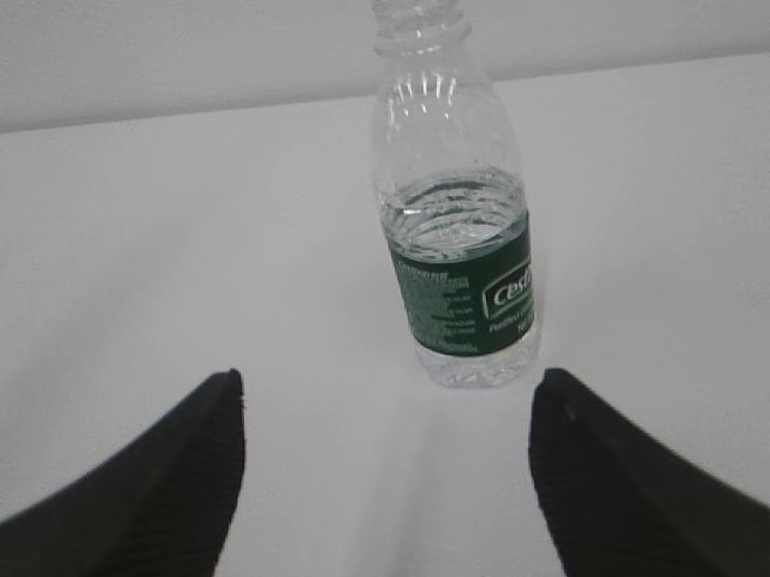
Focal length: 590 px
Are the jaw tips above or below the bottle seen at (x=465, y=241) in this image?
below
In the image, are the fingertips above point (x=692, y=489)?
yes
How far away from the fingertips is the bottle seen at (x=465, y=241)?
11.1 cm
